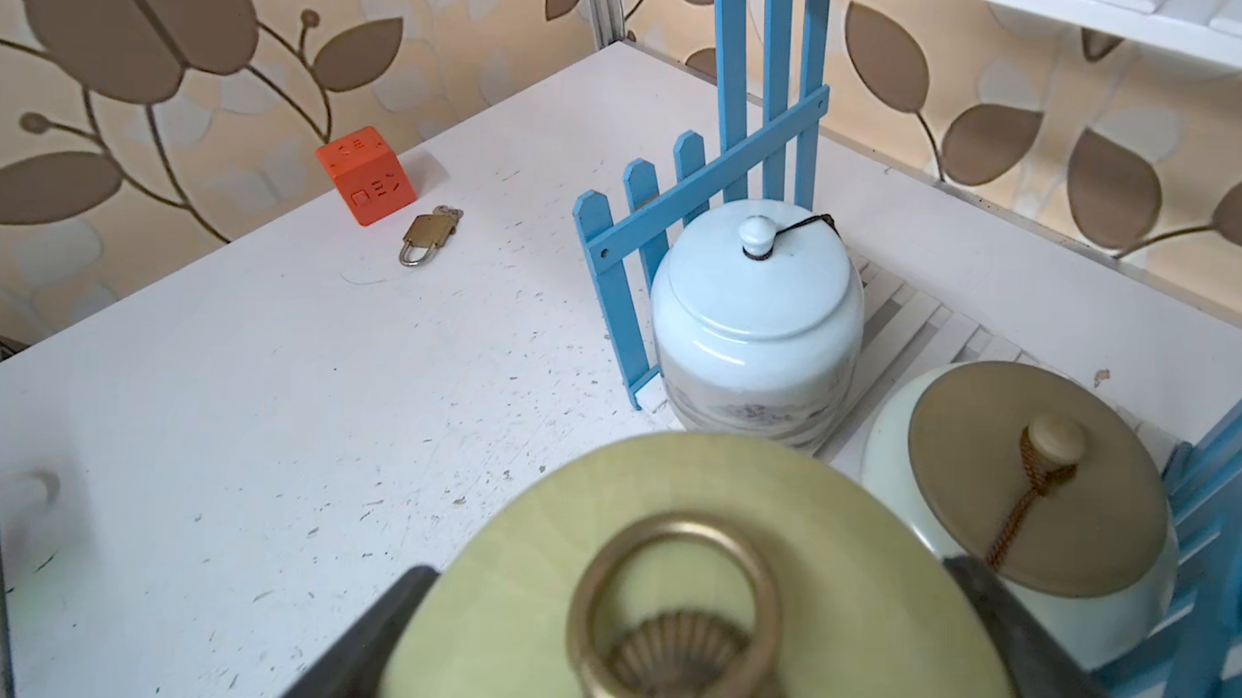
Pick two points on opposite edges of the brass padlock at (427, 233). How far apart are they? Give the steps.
Actual size ~ 7.0 cm
Endpoints: (403, 264), (449, 207)
Size in the image = sqrt((449 - 403)**2 + (264 - 207)**2) = 73 px
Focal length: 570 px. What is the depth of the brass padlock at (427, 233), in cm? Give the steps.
Distance = focal length * actual size / size in the image = 570 * 7.0 / 73 = 54.7 cm
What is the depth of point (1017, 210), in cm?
50.9
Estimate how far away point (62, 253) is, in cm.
53.6
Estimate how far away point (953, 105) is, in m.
0.502
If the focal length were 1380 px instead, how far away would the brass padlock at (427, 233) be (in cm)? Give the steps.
Distance = focal length * actual size / size in the image = 1380 * 7.0 / 73 = 132.3 cm
